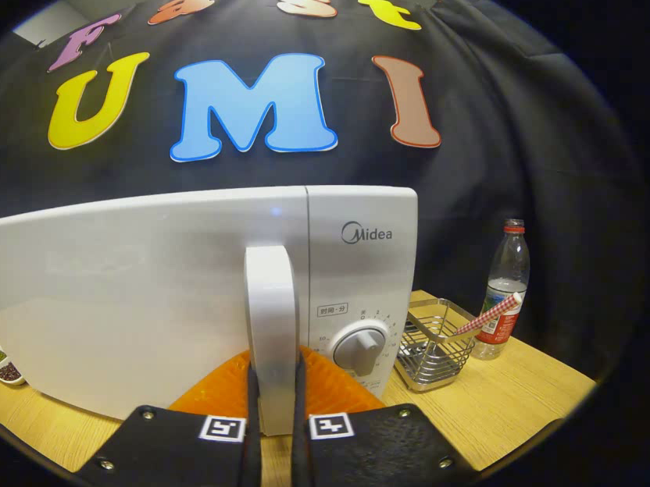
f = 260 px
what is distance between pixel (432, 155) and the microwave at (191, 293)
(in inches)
22.4 inches

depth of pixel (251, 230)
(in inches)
4.6 inches

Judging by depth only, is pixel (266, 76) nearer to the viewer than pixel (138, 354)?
No

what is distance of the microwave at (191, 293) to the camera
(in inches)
4.5 inches

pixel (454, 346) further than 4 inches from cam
Yes

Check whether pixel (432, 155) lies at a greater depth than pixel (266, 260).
Yes

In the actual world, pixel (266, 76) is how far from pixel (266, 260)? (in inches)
20.7 inches

